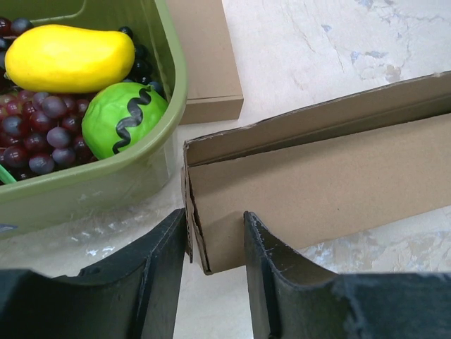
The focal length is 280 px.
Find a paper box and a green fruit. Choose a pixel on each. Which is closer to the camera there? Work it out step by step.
Paper box: at (348, 165), depth ≈ 16.9 cm
Green fruit: at (124, 112), depth ≈ 22.0 cm
Comparison: 16.9 < 22.0
Closer: paper box
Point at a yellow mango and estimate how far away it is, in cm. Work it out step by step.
Position in the image: (53, 58)
Edge pixels: (66, 92), (72, 27)
Size in pixels = √((72 - 66)² + (92 - 27)²) = 65 px
True size ≈ 6.3 cm
Distance from the camera = focal length · true size / size in pixels = 280 · 6.3 / 65 = 27.1 cm
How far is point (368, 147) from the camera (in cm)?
17.3
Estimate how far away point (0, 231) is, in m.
0.24
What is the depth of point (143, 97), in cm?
23.1
